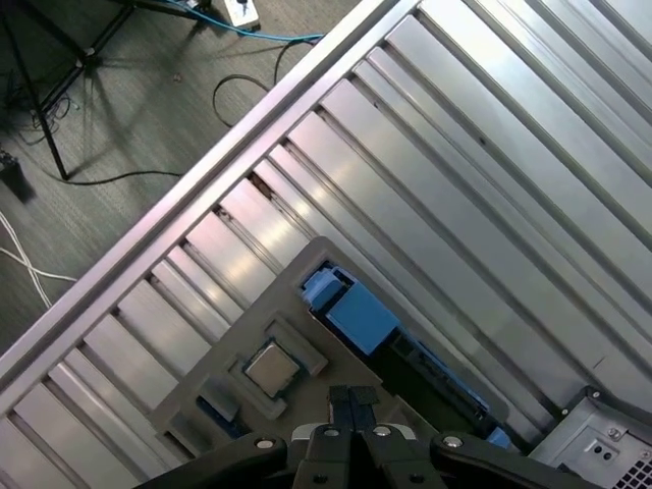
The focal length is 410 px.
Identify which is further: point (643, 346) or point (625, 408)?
point (643, 346)

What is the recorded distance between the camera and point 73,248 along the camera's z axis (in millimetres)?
1171

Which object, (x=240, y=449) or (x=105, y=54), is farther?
(x=105, y=54)

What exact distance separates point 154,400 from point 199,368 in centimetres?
5.0

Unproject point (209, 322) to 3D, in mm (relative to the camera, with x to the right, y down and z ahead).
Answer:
(-95, 61, 335)

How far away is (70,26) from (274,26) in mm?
588

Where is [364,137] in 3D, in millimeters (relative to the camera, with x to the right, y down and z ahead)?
(34, -95, 342)

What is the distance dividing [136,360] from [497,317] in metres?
0.304

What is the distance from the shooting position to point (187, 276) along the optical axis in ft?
1.106

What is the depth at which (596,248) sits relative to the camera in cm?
34.2

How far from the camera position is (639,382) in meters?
0.338

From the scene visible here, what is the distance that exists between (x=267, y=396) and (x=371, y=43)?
0.305 meters

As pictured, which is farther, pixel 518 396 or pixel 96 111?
pixel 96 111

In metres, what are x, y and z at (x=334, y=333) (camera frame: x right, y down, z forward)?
(0.005, 0.038, 0.180)

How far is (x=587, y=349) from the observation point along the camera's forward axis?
13.30 inches

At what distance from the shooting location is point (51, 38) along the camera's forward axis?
1153 mm

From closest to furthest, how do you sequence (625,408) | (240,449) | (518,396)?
1. (240,449)
2. (625,408)
3. (518,396)

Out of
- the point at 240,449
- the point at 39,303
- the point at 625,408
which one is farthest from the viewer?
the point at 39,303

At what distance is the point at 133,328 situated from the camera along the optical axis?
0.336 m

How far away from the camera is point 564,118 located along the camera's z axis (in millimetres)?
345

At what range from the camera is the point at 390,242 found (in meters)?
0.341

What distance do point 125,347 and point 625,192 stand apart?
44.3 cm

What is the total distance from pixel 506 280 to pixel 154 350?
0.988 ft
